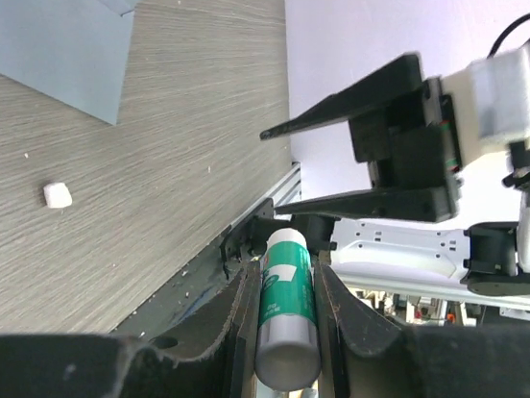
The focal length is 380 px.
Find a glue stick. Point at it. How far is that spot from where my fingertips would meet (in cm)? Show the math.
Where the fingertips would meet: at (286, 262), depth ≈ 14.9 cm
Glue stick: at (288, 362), depth ≈ 10.1 cm
Ahead = object depth − fingertip depth = 10.1 − 14.9 = -4.8 cm
Right of the fingertips ≈ 0.2 cm
Down from the fingertips ≈ 2.1 cm
Distance = √(ahead² + right² + down²) = √((-4.8)² + 0.2² + 2.1²) = 5.2 cm
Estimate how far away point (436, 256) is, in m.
0.528
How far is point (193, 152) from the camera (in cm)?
45.8
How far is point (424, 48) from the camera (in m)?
0.713
